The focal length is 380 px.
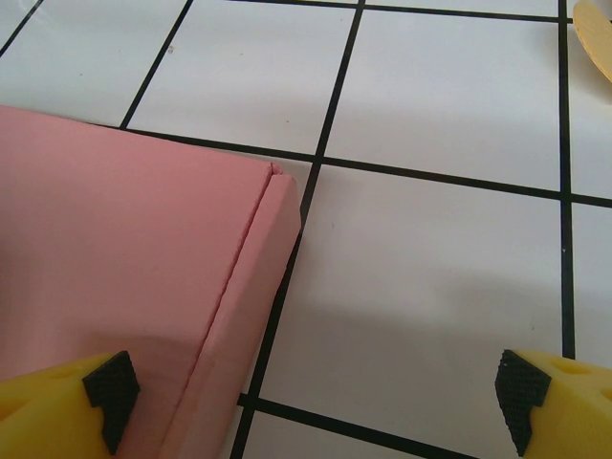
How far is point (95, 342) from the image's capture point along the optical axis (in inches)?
3.92

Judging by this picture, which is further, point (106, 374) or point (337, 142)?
point (337, 142)

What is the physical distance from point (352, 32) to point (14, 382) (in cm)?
19.7

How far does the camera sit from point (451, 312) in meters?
0.133

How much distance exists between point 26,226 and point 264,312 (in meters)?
0.079

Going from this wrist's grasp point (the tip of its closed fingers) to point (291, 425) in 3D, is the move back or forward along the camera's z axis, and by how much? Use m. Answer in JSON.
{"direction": "forward", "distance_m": 0.031}

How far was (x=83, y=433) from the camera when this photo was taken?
75 millimetres

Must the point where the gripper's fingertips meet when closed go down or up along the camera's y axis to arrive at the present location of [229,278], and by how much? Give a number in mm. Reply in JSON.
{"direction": "up", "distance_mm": 22}

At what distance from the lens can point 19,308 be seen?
0.105 meters

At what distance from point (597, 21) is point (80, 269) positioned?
217 mm

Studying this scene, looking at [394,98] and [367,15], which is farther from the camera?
[367,15]

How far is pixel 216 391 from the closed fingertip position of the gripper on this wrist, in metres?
0.030

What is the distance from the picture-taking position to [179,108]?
18.6 cm

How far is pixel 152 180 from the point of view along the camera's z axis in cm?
11.8

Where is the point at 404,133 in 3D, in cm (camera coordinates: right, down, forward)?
(4.4, -4.4, 16.6)

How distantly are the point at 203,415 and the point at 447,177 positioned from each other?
124mm

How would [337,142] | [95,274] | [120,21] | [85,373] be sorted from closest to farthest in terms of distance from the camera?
[85,373] → [95,274] → [337,142] → [120,21]

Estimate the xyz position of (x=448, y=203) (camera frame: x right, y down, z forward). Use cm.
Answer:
(5.7, -1.2, 15.0)

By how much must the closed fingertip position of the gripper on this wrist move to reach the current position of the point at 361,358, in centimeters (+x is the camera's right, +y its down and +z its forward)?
(1.7, 0.9, 3.7)

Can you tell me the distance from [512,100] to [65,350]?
19.3 centimetres

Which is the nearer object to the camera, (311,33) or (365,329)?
(365,329)

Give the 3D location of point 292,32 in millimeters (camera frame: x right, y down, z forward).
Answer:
(-7, -107, 200)

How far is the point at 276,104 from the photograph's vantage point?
18.0cm

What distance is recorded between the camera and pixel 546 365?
0.078 meters

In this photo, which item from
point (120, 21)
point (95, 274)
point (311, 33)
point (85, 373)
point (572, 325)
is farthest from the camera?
point (120, 21)

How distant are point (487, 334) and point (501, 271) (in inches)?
0.95

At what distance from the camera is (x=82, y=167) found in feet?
0.400
